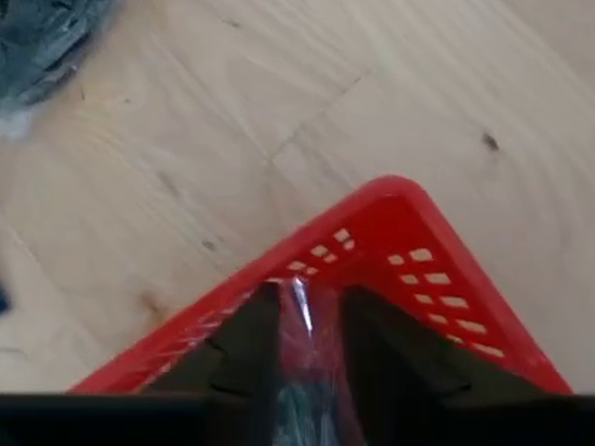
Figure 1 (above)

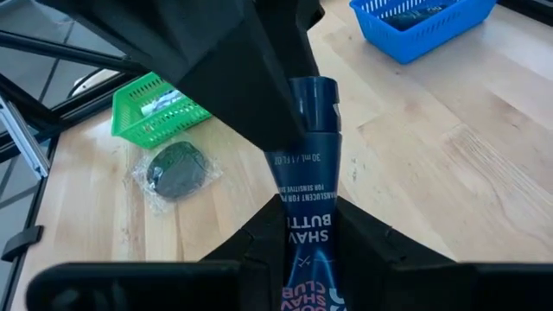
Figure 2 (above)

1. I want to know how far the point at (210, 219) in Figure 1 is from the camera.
around 165 millimeters
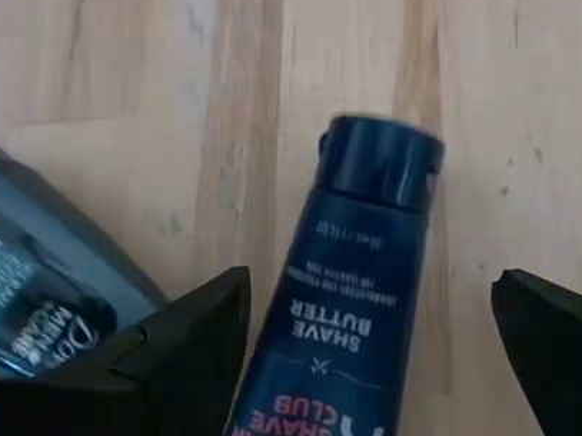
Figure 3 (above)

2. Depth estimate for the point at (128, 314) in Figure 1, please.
around 167 millimeters
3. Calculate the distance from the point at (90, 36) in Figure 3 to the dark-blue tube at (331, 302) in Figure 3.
around 125 millimeters
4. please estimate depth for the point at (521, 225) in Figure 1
around 154 millimeters
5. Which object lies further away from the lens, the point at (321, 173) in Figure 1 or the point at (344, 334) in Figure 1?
the point at (321, 173) in Figure 1
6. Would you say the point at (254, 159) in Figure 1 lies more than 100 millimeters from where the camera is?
yes
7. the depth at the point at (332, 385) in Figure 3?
around 105 millimeters
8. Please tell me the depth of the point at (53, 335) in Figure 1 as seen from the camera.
around 170 millimeters
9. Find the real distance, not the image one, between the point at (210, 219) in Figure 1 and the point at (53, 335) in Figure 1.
around 77 millimeters
